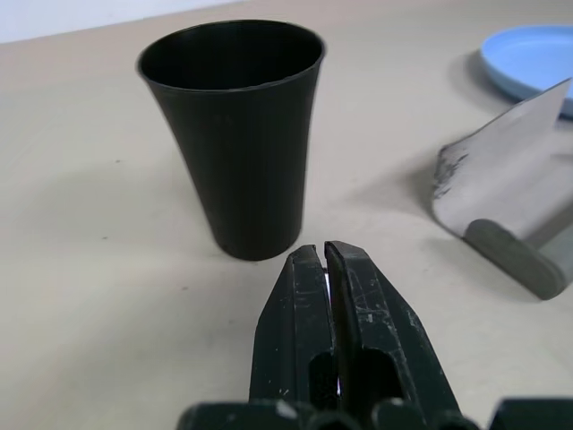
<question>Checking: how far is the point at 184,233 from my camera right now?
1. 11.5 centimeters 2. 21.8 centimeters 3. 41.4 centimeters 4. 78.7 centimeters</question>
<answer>2</answer>
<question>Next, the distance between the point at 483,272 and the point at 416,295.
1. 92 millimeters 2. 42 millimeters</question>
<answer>2</answer>
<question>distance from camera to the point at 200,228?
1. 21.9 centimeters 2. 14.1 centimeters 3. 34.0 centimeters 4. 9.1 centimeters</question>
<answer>1</answer>
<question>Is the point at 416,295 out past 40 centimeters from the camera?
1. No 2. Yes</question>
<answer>1</answer>
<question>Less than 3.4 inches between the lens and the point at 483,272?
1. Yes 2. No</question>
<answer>2</answer>
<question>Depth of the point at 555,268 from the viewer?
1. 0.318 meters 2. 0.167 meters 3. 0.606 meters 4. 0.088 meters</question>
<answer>2</answer>
